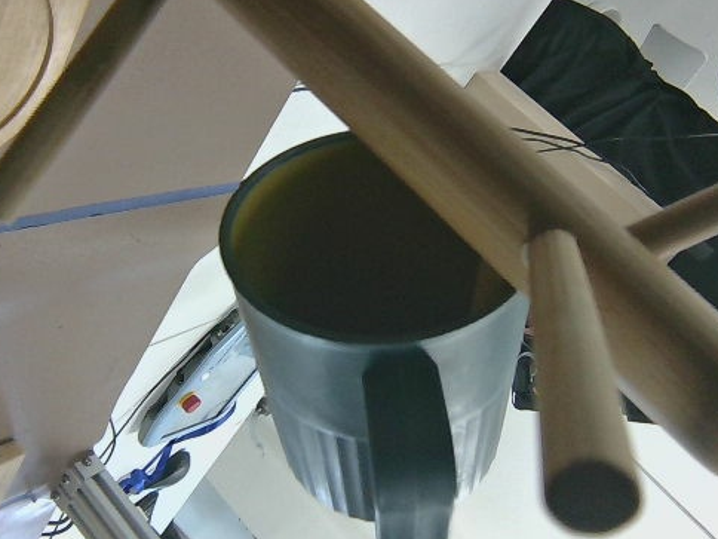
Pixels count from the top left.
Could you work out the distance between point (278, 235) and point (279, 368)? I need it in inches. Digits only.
1.8
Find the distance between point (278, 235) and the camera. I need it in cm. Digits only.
20.1
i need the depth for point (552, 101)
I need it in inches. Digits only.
51.2
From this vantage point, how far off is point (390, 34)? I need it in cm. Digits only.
15.5
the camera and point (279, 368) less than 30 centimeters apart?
Yep.
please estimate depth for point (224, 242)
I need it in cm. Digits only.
18.0
